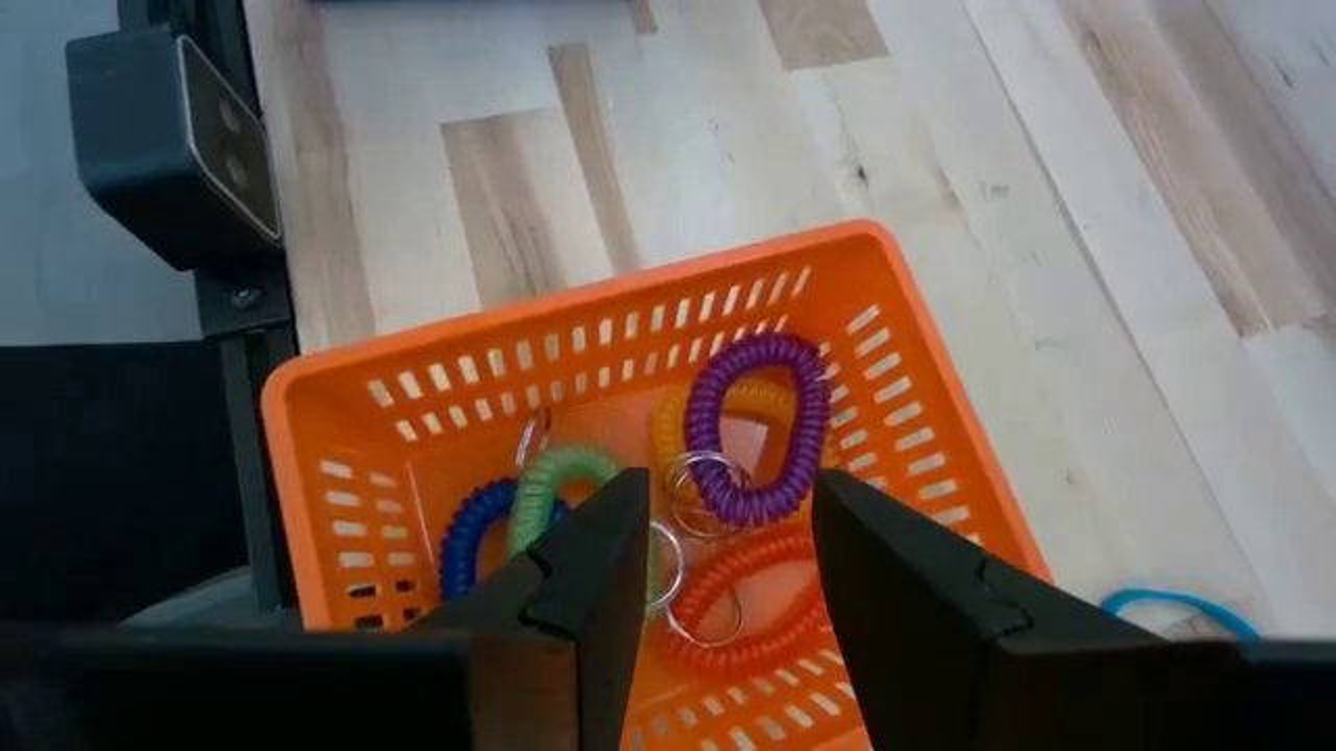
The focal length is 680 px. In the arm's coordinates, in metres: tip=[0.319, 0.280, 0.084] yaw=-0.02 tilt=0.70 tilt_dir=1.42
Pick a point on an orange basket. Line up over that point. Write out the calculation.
Orange basket: at (629, 397)
Going straight down, the gripper lands at: (672, 545)
Error right in the image ≈ -0.013 m
Error up in the image ≈ 0.045 m
Image right, in the arm's axes = (cos(yaw), sin(yaw)) = (cos(-0.02), sin(-0.02)) = (1.000, -0.020)
Image up, in the arm's axes = (-sin(yaw), cos(yaw)) = (0.020, 1.000)
Move = error right · image right + error up · image up = -0.013 · (1.000, -0.020) + 0.045 · (0.020, 1.000) = (-0.012, 0.045) m
Goal = tip + move = (0.319, 0.280) + (-0.012, 0.045) = (0.307, 0.325) m
Length of the move = √((-0.012)² + 0.045²) = 0.047 m
Lined up before the move (within 0.02 m)? 0.047 ≥ 0.02, so no
